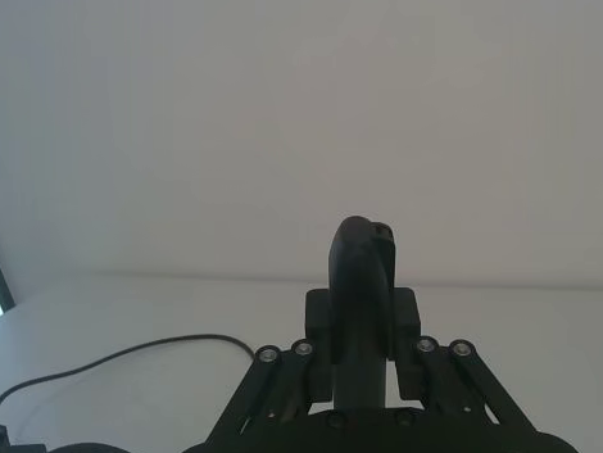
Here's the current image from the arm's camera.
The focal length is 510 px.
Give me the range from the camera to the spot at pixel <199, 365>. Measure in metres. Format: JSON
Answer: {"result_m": 0.533}
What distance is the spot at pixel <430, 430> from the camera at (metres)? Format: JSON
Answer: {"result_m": 0.107}
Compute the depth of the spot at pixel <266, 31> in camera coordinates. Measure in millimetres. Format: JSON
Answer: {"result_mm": 561}
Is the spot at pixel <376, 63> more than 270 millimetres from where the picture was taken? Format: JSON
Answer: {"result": true}
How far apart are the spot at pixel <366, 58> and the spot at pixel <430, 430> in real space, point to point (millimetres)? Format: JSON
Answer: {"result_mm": 495}
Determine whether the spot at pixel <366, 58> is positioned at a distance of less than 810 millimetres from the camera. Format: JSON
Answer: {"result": true}
